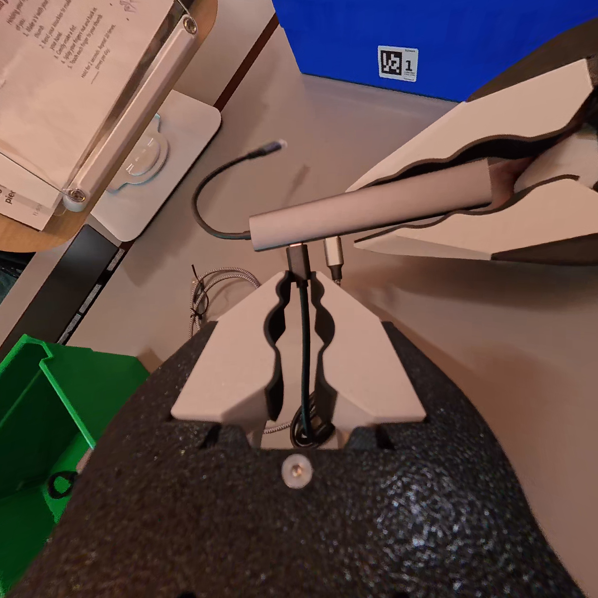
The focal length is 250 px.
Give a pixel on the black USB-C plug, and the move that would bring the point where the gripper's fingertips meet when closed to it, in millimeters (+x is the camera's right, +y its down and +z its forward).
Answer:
(297, 260), offset (-1, -7, -10)

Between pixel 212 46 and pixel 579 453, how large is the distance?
0.627 m

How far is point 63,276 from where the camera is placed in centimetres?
36.8

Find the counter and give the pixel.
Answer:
(420, 339)

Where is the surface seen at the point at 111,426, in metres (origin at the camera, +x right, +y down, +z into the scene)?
(-0.046, 0.031, 0.061)

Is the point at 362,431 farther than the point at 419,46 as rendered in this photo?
No

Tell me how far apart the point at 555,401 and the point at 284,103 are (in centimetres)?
40.3

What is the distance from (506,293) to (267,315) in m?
0.206

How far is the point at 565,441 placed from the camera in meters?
0.171

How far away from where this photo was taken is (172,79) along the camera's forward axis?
9.73 inches

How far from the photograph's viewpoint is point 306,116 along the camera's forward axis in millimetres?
303

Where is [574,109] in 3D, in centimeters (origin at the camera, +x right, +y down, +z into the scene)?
(11.0, -7.6, 10.1)

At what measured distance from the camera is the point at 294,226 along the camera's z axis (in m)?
0.140

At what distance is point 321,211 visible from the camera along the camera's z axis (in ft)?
0.443

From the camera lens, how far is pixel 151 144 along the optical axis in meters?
0.361

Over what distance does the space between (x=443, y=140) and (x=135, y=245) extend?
1.197 ft

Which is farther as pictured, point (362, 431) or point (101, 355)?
point (101, 355)

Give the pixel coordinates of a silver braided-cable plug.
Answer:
(333, 250)

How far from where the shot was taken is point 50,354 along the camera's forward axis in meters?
0.206

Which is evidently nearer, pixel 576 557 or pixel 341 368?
pixel 341 368
